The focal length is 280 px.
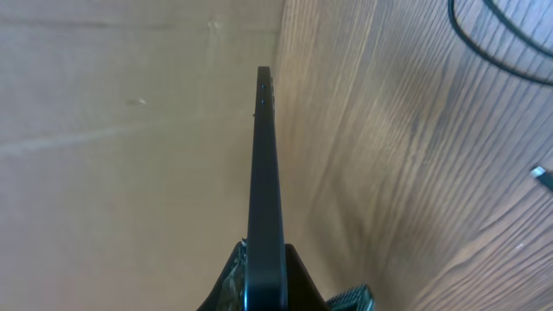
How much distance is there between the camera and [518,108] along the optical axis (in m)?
0.261

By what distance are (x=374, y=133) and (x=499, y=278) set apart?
0.707 ft

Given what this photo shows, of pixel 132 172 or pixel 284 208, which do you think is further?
pixel 284 208

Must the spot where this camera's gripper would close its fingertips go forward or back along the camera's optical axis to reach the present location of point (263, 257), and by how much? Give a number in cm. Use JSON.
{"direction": "back", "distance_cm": 3.0}

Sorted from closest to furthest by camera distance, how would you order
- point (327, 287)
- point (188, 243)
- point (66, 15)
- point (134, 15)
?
point (66, 15)
point (134, 15)
point (327, 287)
point (188, 243)

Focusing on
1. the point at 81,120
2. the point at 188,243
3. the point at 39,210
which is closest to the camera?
the point at 81,120

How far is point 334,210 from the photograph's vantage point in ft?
1.544

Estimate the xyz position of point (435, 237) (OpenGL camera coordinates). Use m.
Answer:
(0.205, -0.105, -0.354)

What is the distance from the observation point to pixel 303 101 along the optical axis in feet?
1.502

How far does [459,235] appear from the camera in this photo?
13.03 inches

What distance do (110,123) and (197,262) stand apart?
1.446ft

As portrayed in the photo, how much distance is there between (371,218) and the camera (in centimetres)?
41.9

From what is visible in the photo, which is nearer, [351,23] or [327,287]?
[351,23]

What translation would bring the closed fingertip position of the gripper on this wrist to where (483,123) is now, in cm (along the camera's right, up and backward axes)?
(21.5, 6.6, -19.0)

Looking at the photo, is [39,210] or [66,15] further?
[39,210]

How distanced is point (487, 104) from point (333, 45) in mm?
200

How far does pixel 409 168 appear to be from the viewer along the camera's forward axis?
354 mm

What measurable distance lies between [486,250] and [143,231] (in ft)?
1.696

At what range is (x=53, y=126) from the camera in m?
0.324

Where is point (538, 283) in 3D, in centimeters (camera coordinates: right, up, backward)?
(27.2, -13.3, -28.6)

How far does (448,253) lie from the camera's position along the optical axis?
1.134 ft

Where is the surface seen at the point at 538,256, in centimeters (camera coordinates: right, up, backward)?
(26.7, -10.2, -28.0)

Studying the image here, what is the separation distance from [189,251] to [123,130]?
1.192 feet

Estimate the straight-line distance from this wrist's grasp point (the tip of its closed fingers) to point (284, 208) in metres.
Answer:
0.484

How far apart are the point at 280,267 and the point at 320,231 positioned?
468 millimetres

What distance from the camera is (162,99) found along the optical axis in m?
0.395

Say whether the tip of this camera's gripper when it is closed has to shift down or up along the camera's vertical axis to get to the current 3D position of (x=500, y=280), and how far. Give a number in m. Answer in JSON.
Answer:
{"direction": "down", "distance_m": 0.106}
